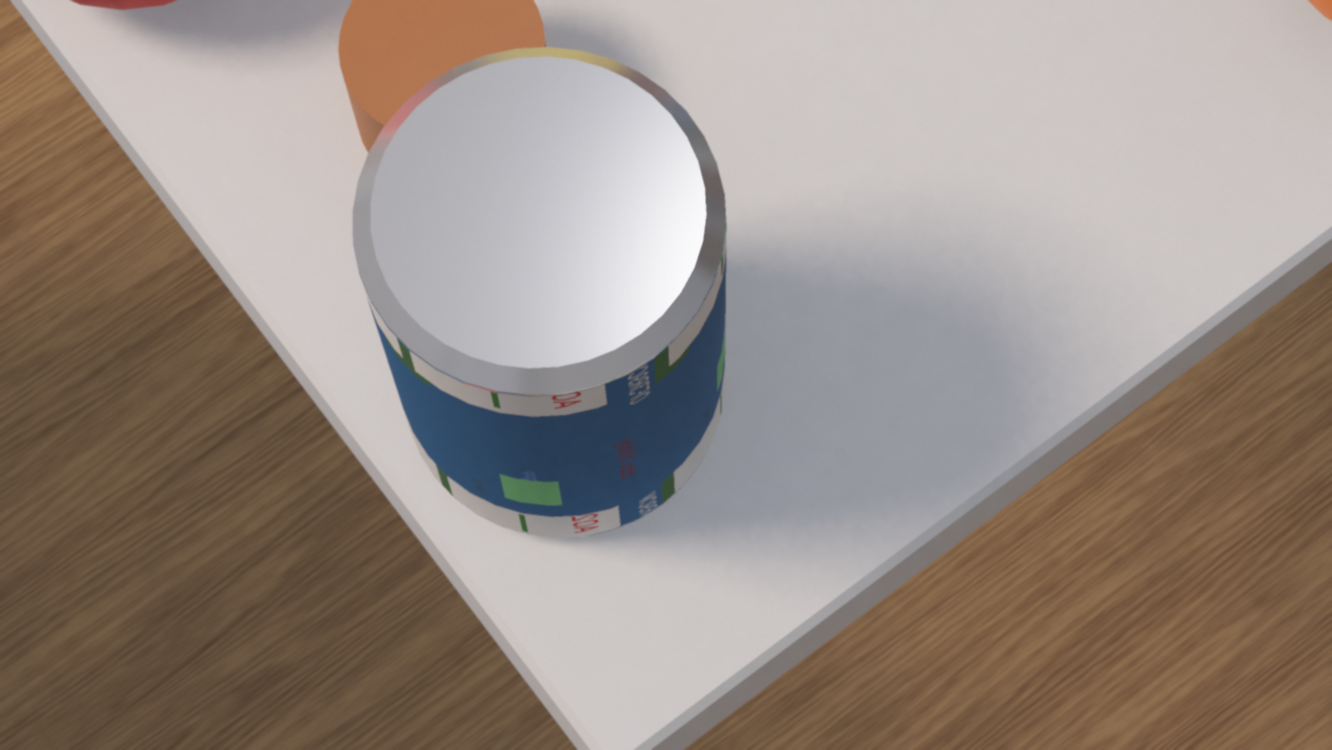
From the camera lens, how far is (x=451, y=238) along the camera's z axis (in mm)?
561

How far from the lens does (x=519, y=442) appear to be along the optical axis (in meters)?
0.585

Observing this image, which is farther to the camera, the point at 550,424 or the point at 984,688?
the point at 984,688

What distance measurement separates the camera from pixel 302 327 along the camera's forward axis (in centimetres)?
67.3

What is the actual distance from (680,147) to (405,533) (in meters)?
0.930

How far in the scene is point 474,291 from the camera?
558 millimetres

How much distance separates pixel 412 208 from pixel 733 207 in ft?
0.443

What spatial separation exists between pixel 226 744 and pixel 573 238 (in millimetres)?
930

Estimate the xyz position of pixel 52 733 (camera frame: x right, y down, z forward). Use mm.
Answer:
(-309, 181, 1447)

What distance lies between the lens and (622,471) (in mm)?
613

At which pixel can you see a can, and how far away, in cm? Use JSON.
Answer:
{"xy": [549, 286], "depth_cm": 55.8}

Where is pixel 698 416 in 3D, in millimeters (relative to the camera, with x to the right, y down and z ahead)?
(7, 9, 622)

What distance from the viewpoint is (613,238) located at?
561mm

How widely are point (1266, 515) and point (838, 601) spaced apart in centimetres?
86.7

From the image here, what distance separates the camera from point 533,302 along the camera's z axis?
21.92 inches

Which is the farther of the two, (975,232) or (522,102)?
(975,232)

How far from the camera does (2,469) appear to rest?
1.493 meters

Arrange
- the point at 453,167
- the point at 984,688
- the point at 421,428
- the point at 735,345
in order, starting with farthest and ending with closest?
the point at 984,688 → the point at 735,345 → the point at 421,428 → the point at 453,167
